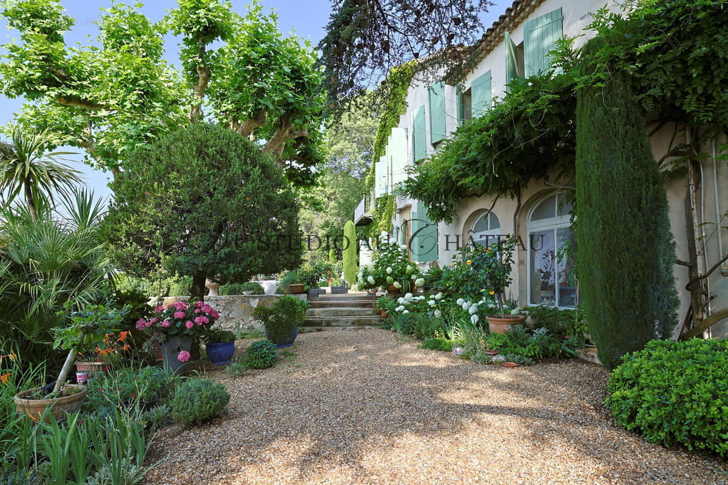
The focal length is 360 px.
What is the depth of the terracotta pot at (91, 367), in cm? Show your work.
Endpoints: (75, 366), (104, 366)
Actual size ≈ 34.6 cm
Size in pixels = 104 - 75 = 29 px
Depth = focal length * actual size / size in pixels = 360 * 34.6 / 29 = 429.5 cm
